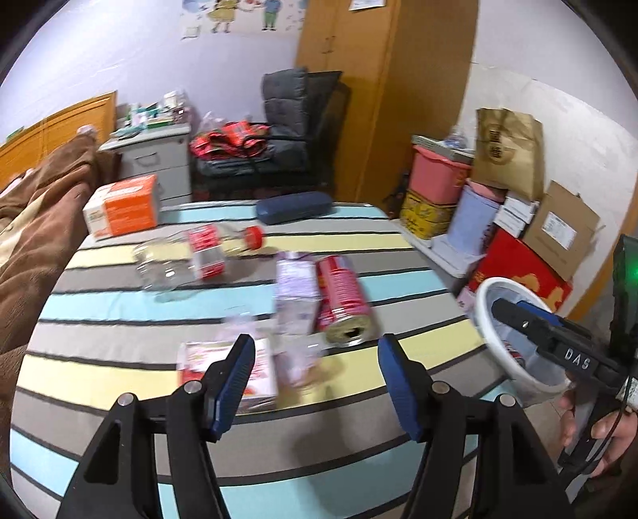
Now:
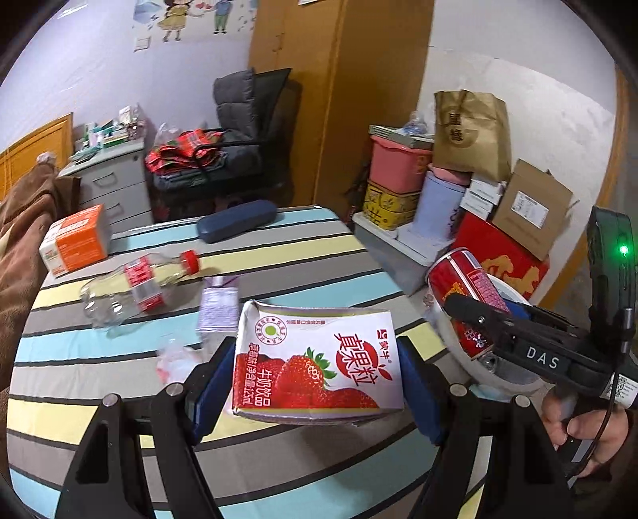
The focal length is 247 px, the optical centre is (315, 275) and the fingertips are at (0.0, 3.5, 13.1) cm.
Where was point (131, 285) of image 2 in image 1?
[194, 250]
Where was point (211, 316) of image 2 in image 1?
[289, 285]
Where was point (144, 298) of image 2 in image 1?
[207, 264]
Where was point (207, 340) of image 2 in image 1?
[282, 308]
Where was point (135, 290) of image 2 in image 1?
[197, 256]
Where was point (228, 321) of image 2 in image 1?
[307, 291]
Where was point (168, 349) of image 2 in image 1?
[229, 317]
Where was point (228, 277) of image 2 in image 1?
[299, 253]
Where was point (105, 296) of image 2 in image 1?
[155, 261]
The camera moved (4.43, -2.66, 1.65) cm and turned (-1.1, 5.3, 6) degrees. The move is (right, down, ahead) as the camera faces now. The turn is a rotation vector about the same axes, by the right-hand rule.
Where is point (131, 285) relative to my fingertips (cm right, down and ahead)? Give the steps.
Match in image 1: (194, 250)
Lens distortion: too large to triangulate
Depth ≈ 20.5 cm
Right of the camera ≈ -19.3 cm
Down from the camera ≈ 1.0 cm
Offset = (right, down, depth) - fingertips = (-19.3, 1.0, 20.5) - (0.0, 3.5, 13.1) = (-19.3, -2.5, 7.4) cm
Is that point where the fingertips would close? no
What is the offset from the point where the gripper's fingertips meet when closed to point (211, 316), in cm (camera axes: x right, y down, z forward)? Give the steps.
Match in image 1: (289, 285)
Lens distortion: too large to triangulate
Depth ≈ 19.4 cm
Right of the camera ≈ -8.9 cm
Down from the camera ≈ 3.5 cm
Offset = (right, down, depth) - fingertips = (-8.9, 3.5, 19.4) - (0.0, 3.5, 13.1) = (-8.9, 0.0, 6.3) cm
Is that point where the fingertips would close? no
